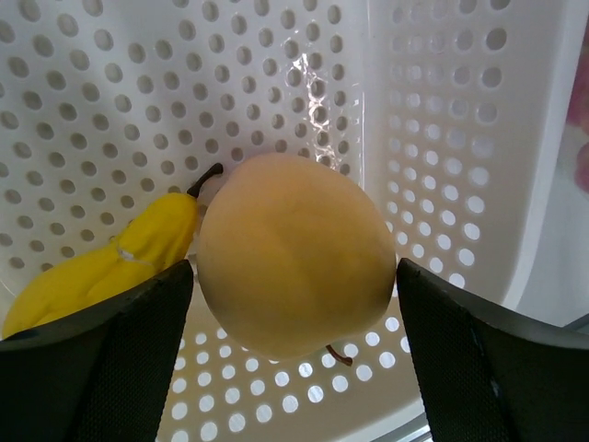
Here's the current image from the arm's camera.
> hmm, the yellow fruit @ (138,250)... left of my hand or right?
Left.
> Guess how far the round orange-yellow fruit @ (289,250) is from the lens. Round it.
About 5in.
